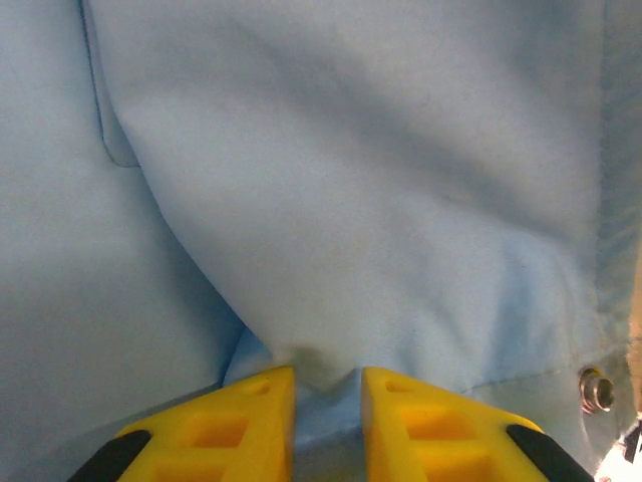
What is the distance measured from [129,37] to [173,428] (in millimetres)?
68

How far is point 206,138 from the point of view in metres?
0.079

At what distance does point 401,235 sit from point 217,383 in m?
0.061

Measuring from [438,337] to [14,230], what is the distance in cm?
10.9

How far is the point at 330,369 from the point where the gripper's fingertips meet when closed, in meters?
0.004

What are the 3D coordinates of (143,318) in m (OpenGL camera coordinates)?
(-0.035, -0.015, -0.077)

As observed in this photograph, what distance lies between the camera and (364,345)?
102 mm

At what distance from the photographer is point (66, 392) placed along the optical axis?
7.0 centimetres

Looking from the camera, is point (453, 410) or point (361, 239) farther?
point (361, 239)

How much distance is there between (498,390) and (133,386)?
122mm

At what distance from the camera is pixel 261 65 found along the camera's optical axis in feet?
0.268

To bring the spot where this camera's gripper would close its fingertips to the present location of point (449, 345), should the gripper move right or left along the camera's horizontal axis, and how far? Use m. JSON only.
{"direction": "right", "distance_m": 0.039}

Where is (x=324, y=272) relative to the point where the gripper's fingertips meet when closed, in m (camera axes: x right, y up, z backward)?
(-0.001, 0.027, -0.002)

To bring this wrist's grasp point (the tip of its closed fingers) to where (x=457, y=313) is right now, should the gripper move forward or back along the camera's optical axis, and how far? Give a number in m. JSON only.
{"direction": "forward", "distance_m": 0.033}

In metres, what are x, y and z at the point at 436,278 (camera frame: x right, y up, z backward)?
(0.035, -0.012, -0.119)

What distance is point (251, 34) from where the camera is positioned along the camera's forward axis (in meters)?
0.078

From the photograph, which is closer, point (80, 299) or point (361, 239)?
point (80, 299)

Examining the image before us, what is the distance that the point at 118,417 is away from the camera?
0.248 feet

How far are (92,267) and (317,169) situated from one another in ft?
0.166

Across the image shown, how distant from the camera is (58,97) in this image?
0.068 metres

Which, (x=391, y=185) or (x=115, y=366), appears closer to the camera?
(x=115, y=366)

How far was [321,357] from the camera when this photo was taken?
9.2 centimetres

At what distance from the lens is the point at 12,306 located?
0.066m

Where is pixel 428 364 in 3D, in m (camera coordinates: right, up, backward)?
(0.032, -0.037, -0.119)
